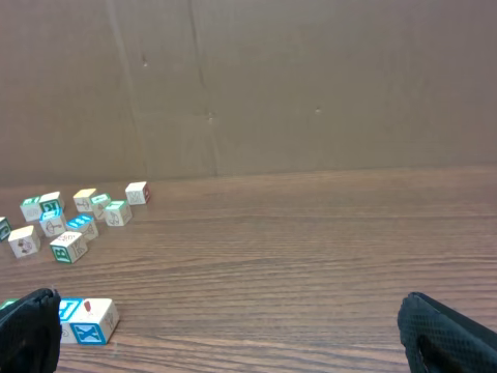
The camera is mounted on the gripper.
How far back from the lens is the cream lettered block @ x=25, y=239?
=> 47.4 cm
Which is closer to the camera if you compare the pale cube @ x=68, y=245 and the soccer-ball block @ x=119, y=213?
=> the pale cube
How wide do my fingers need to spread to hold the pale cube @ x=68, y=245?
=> 4.5 cm
